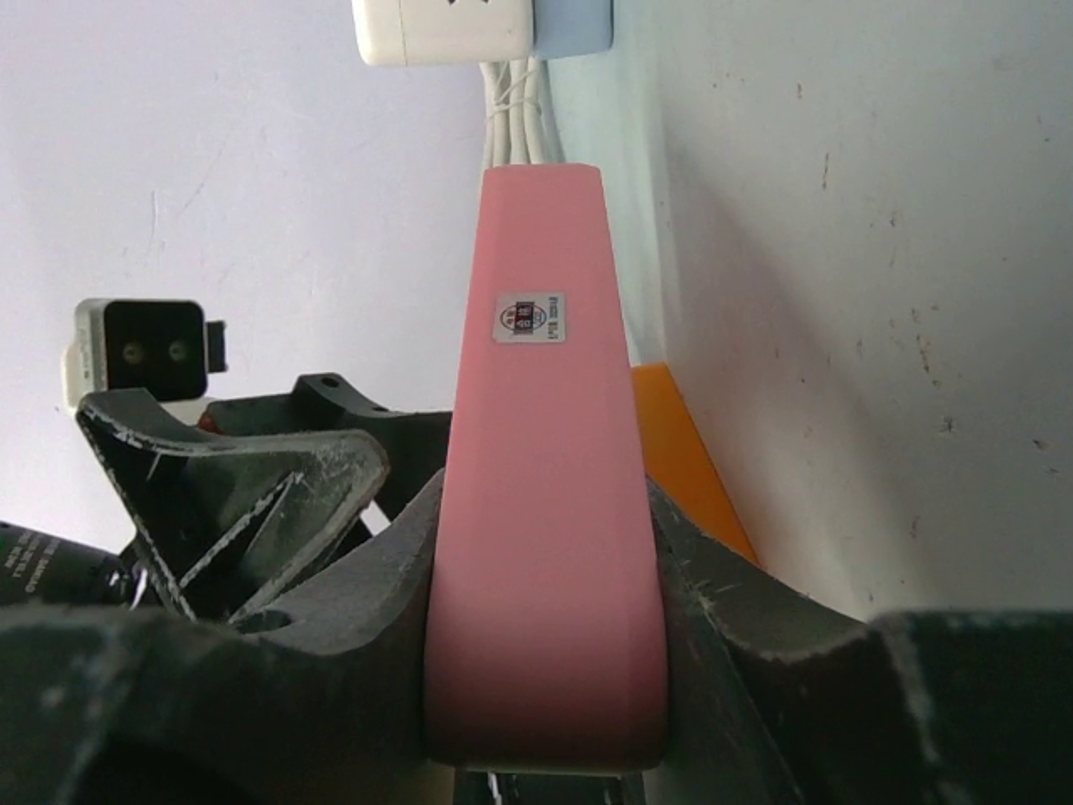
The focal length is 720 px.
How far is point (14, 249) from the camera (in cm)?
65.7
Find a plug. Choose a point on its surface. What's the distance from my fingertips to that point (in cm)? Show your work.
Where the fingertips would meet: pixel (548, 489), depth ≈ 14.9 cm
Plug: pixel (473, 37), depth ≈ 23.7 cm
Forward = object depth − fingertip depth = 23.7 − 14.9 = 8.8 cm
Right of the fingertips ≈ -2.5 cm
Down from the fingertips ≈ -13.9 cm
Distance = √(forward² + right² + down²) = √(8.8² + (-2.5)² + (-13.9)²) = 16.6 cm
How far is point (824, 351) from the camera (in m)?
0.137
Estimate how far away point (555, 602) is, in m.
0.094
